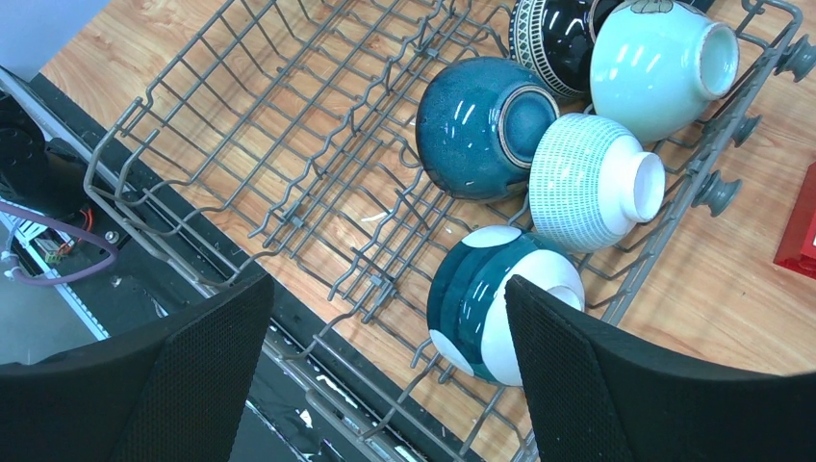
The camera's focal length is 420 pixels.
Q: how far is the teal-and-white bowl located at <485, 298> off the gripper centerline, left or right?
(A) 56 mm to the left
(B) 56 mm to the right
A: B
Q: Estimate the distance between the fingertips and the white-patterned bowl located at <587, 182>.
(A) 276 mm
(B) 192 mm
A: B
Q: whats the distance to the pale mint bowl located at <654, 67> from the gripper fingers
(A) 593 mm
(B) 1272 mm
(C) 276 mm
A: C
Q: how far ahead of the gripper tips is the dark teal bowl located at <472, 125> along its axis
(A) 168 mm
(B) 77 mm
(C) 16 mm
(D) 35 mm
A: A
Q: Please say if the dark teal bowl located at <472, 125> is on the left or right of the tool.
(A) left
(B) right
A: B
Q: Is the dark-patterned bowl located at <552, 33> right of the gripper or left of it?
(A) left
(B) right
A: B
